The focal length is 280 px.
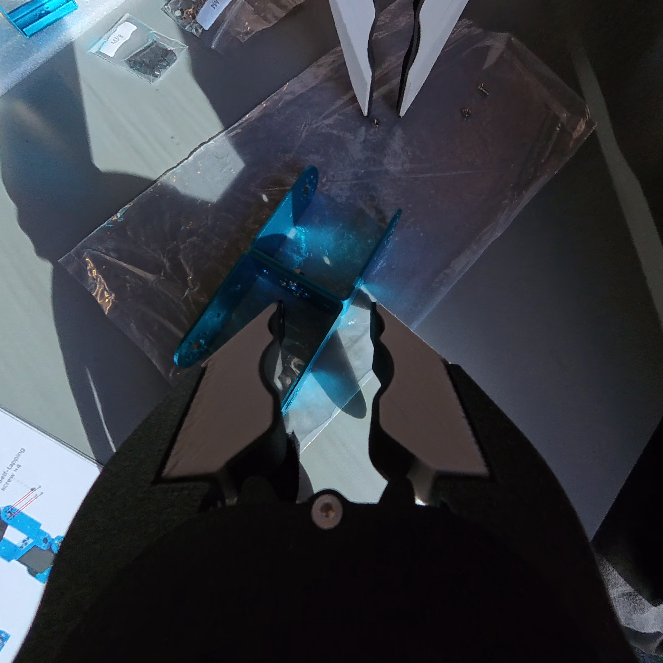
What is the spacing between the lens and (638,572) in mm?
196

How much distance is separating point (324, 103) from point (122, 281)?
0.567 feet

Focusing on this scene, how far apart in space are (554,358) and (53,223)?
11.80 inches

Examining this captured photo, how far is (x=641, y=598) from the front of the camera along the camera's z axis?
22.6cm

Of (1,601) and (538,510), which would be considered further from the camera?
(1,601)

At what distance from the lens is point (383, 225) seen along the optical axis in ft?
0.553

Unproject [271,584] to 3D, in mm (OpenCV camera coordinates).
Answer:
(-9, 39, 43)

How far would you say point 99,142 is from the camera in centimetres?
18.1

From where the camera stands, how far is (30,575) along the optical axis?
126 millimetres

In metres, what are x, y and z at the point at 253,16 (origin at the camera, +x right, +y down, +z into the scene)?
(-0.057, -0.232, 0.205)

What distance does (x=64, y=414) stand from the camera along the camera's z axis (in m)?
0.143

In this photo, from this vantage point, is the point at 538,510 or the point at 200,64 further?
the point at 200,64

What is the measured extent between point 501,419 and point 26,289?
0.783 ft

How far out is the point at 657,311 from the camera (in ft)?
0.514

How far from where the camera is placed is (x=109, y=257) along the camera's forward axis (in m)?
0.163

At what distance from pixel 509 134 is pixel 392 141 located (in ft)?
0.254

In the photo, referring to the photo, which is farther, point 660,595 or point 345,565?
point 660,595

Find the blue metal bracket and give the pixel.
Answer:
(287,265)
